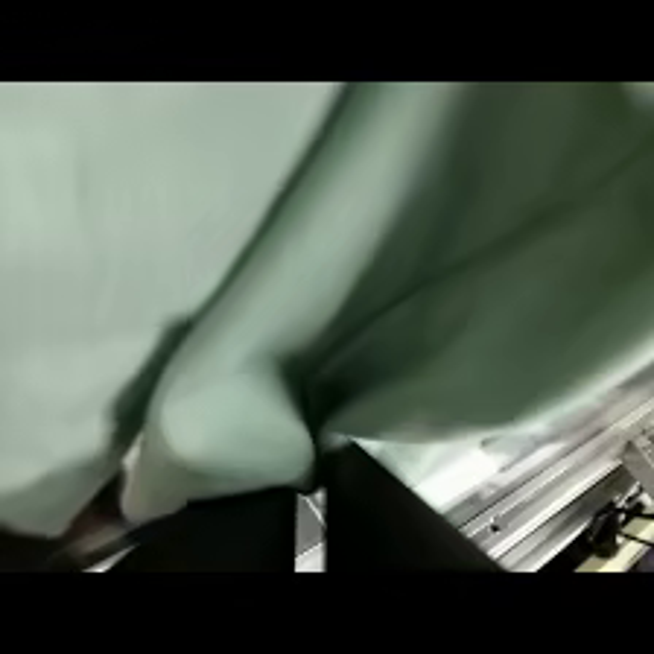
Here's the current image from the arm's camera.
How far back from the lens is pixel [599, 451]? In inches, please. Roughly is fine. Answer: 18
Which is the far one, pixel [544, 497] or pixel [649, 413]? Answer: pixel [649, 413]
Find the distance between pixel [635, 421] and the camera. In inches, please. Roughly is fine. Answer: 19
